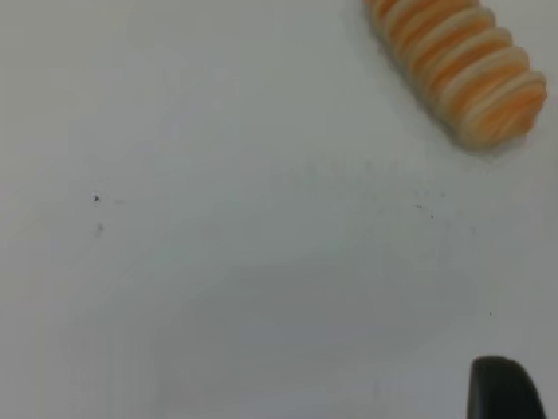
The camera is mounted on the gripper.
1. Nearer to camera: the spot at 59,145, or the spot at 421,402? Reply in plain English.
Comparing the spot at 59,145 and the spot at 421,402, the smaller distance from the camera belongs to the spot at 421,402.
2. The spot at 220,277 from the spot at 59,145, distance, in cm? Reply in plain English.
The actual distance between the spot at 220,277 and the spot at 59,145 is close to 13.2 cm.
3. Tell me the distance from the camera to the spot at 11,249. (in cm) Reply in plain English.
The spot at 11,249 is at a depth of 45.1 cm.
4. So how far is the spot at 234,399 from the spot at 120,145, in cm? Reply in plain English.
Straight-line distance, the spot at 234,399 to the spot at 120,145: 17.2 cm.
5. Quick one: the spot at 234,399 nearer the lens than the spot at 120,145?
yes
6. What's the distance from my viewpoint to the spot at 220,277, in cm? Reply in plain English.
The spot at 220,277 is at a depth of 43.0 cm.
